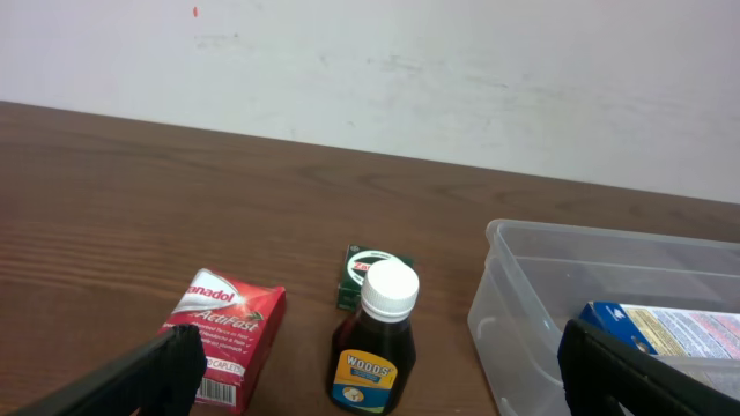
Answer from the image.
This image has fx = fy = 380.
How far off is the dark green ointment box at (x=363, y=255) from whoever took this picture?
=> ~34.4 centimetres
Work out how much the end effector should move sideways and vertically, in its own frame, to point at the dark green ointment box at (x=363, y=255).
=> 0.9 centimetres to the left; 11.8 centimetres down
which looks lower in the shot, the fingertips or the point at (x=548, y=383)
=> the point at (x=548, y=383)
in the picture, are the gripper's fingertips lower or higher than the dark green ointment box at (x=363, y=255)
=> lower
